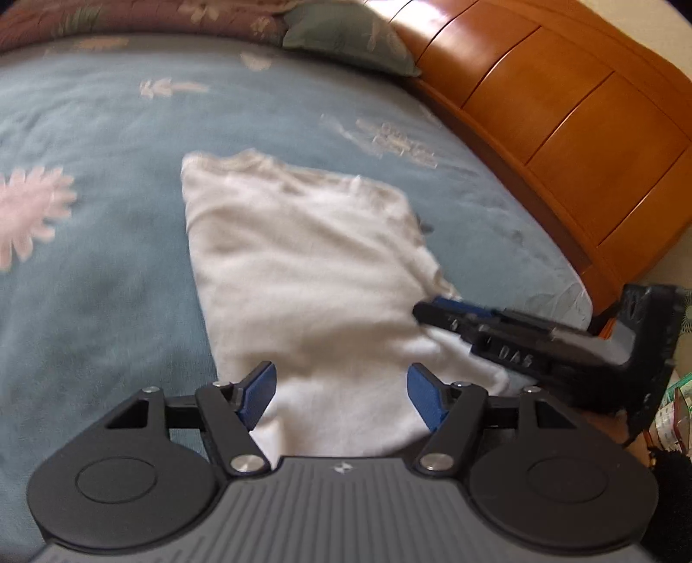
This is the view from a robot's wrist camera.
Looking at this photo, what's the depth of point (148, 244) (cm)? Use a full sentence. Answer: Measured from the camera, point (148, 244) is 20.7 centimetres away.
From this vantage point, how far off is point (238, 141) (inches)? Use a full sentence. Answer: The range from the camera to point (238, 141) is 13.2 inches.
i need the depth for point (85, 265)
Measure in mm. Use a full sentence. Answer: From the viewpoint of this photo, point (85, 265) is 173 millimetres away.
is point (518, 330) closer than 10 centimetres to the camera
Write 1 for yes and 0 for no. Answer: 0
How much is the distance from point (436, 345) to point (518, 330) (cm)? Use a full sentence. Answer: The distance separating point (436, 345) and point (518, 330) is roughly 6.5 centimetres.
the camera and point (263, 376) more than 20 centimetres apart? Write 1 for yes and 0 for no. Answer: 0
